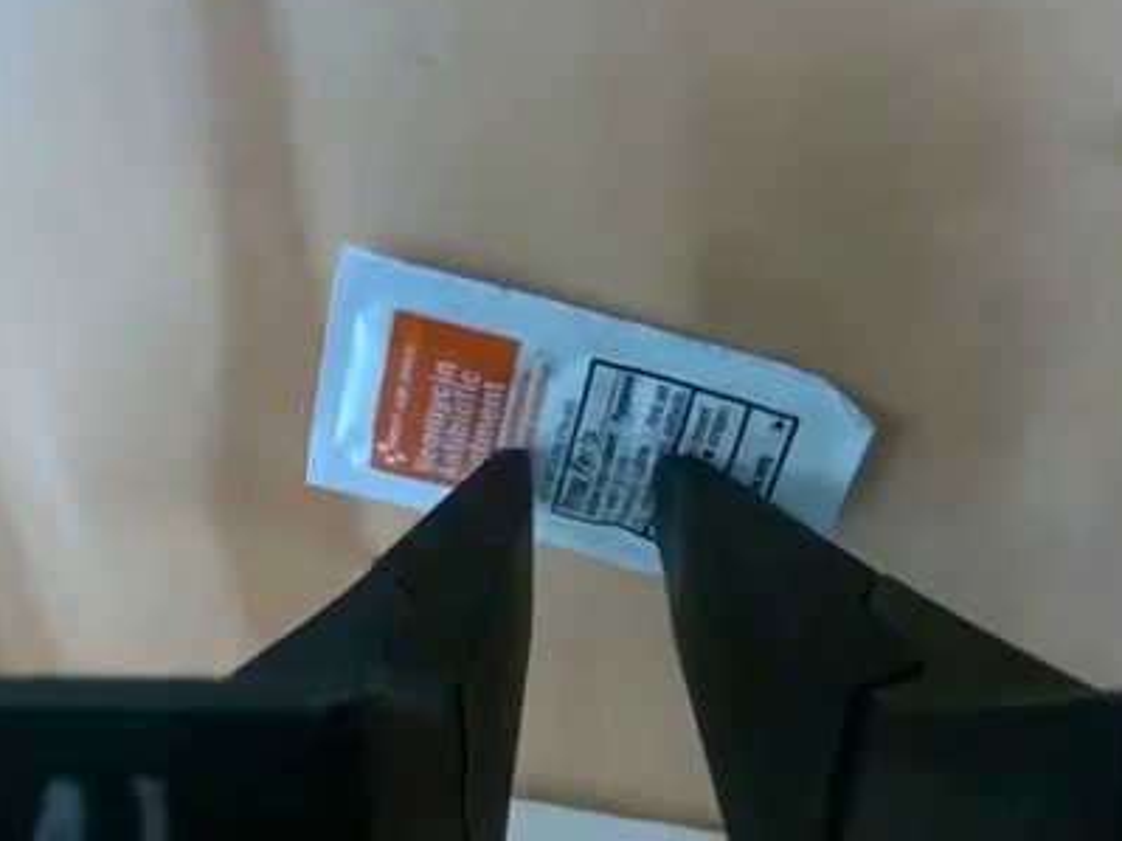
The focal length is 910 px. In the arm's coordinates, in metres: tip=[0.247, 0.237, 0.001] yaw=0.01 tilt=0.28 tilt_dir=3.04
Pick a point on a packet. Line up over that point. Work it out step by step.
Packet: at (580, 417)
Going straight down, the gripper lands at: (619, 502)
Error right in the image ≈ -0.004 m
Error up in the image ≈ 0.013 m
Image right, in the arm's axes = (cos(yaw), sin(yaw)) = (cos(0.01), sin(0.01)) = (1.000, 0.010)
Image up, in the arm's axes = (-sin(yaw), cos(yaw)) = (-0.010, 1.000)
Move = error right × image right + error up × image up = -0.004 × (1.000, 0.010) + 0.013 × (-0.010, 1.000) = (-0.004, 0.013) m
Target = tip + move = (0.247, 0.237) + (-0.004, 0.013) = (0.243, 0.250) m
Distance to move = √((-0.004)² + 0.013²) = 0.014 m
Lined up to begin with (within 0.02 m)? 0.014 < 0.02, so yes
